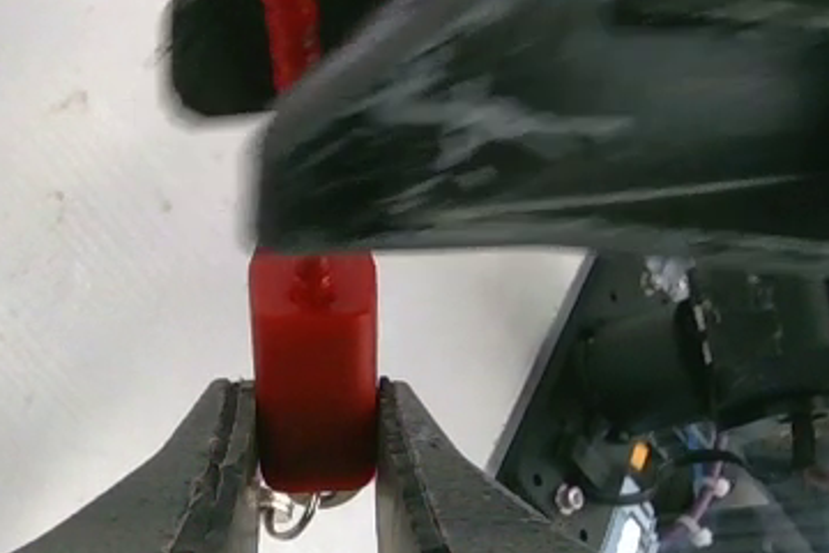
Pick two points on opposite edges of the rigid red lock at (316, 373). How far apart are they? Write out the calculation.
Actual size: about 1.7 cm
Endpoints: (256, 373), (376, 373)
Size in pixels = 376 - 256 = 120 px
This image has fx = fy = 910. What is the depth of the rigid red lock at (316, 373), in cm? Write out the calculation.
Depth = focal length * actual size / size in pixels = 910 * 1.7 / 120 = 12.9 cm
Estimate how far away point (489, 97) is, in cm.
7.8
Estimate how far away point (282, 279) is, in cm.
12.5
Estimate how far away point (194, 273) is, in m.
0.342
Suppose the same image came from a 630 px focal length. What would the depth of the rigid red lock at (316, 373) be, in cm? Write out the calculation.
Depth = focal length * actual size / size in pixels = 630 * 1.7 / 120 = 8.9 cm
